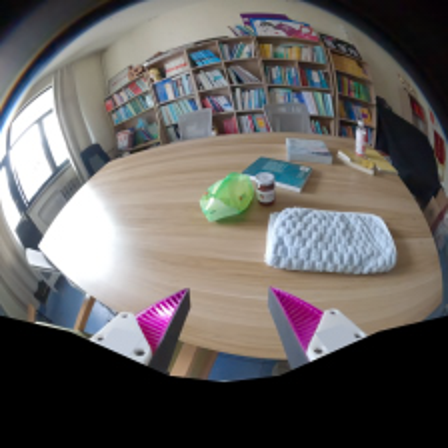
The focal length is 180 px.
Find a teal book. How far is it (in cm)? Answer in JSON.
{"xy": [291, 177], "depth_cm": 58.9}
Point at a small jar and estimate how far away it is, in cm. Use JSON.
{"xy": [265, 181], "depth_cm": 47.3}
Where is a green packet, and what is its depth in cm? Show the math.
Position in the image: (235, 193)
Edges: (218, 182), (237, 213)
Apparent size = sqrt((237 - 218)**2 + (213 - 182)**2) = 36 px
Real size ~ 10.7 cm
Depth = focal length * real size / apparent size = 180 * 10.7 / 36 = 53.5 cm
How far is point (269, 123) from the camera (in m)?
1.29
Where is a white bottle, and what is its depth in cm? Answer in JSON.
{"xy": [361, 145], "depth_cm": 59.8}
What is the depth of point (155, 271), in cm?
43.2
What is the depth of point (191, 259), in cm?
44.2
